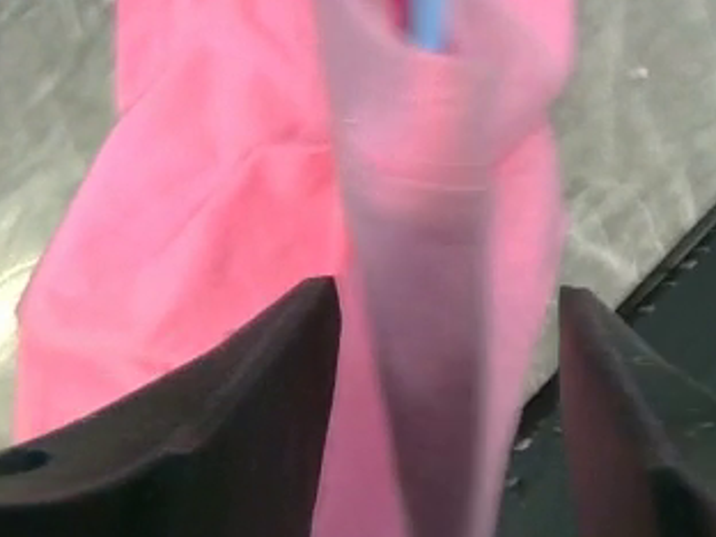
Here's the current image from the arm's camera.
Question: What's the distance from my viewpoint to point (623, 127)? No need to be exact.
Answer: 0.42 metres, roughly.

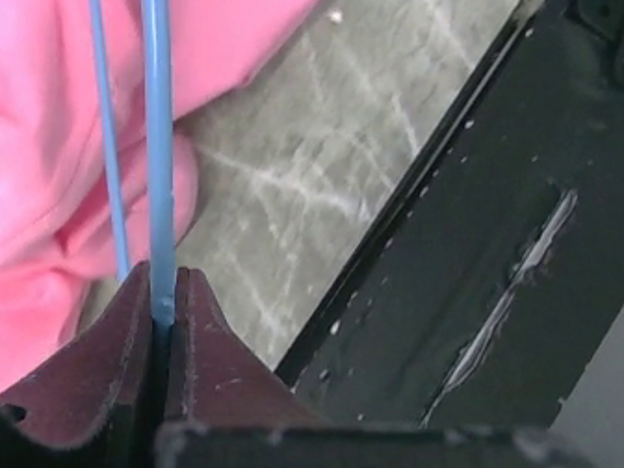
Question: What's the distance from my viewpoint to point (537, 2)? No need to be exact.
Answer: 0.39 metres, roughly.

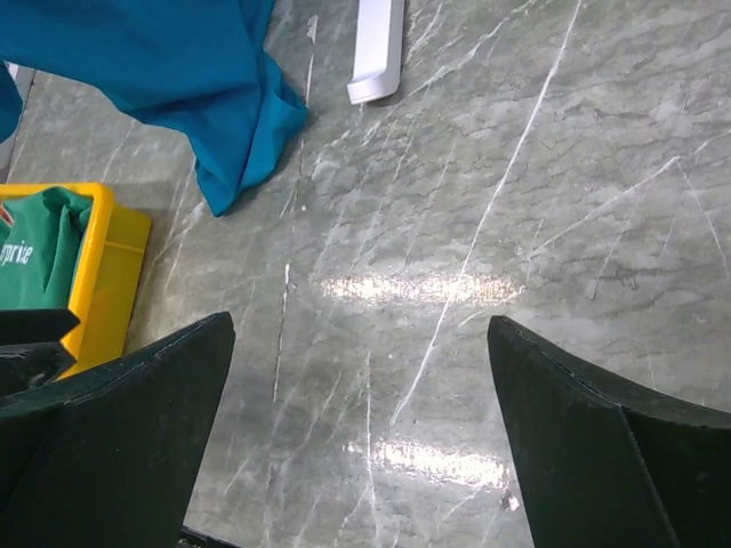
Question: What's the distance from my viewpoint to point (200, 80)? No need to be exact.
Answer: 0.35 metres, roughly.

